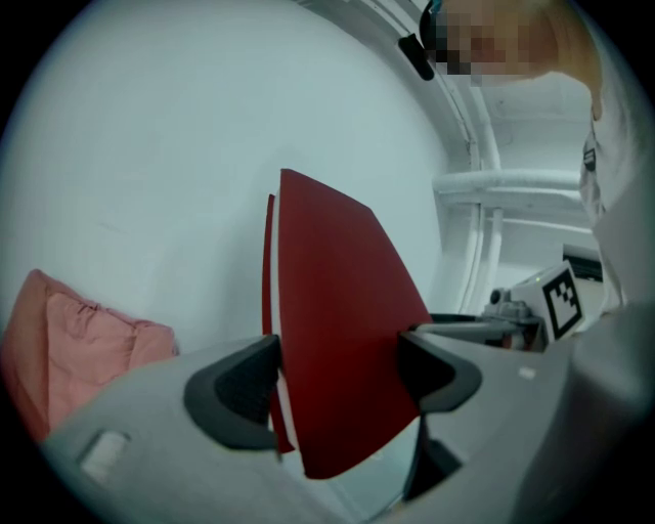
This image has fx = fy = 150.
Q: What depth does the camera see the book @ (343,338) at, in millimetres? Number only.
A: 93
Q: what depth is point (347,353) at
Use millimetres. Number only.
A: 88
Q: what's the real distance point (223,254) to the book @ (343,338)
Use millimetres. Number only.
A: 496
Q: Measure the straight-line distance from point (380,198) to point (425,293). Use millimetres. Number only.
A: 1041
Q: Is the gap between the camera and point (190,253) smaller than 200 mm? (Y/N)
A: N
Q: distance from camera to point (218,186), in millimetres? Number only.
A: 386
